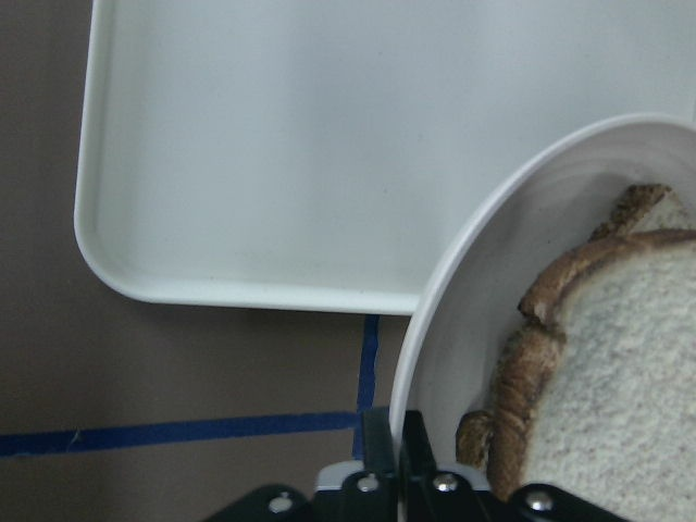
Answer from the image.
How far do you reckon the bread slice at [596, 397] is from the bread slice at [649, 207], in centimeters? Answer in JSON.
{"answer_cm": 7.1}
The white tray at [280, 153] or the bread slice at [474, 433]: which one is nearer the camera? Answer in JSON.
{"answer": "bread slice"}
